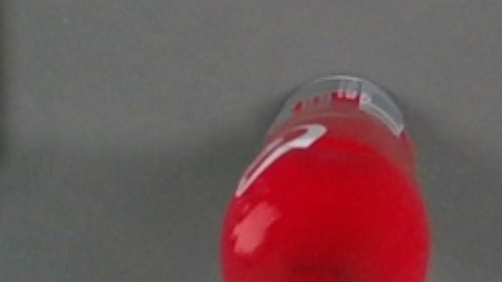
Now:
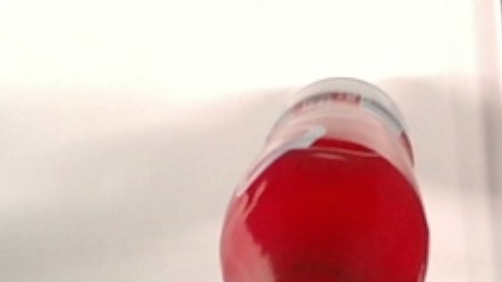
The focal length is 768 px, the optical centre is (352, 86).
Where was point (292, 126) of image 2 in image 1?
moved
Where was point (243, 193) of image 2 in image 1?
moved
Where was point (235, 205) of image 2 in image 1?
moved
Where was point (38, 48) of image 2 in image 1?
out of view
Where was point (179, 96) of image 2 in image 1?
out of view
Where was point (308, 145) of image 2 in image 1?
moved
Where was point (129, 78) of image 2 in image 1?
out of view
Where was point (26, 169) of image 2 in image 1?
out of view
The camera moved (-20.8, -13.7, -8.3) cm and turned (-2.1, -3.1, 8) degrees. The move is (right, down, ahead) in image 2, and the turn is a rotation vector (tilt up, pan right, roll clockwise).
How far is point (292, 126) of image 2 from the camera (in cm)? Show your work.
In image 1: it moved, so can't triangulate
Estimated depth ≈ 22.4 cm
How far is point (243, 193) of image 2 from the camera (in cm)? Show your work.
In image 1: it moved, so can't triangulate
Estimated depth ≈ 18.9 cm
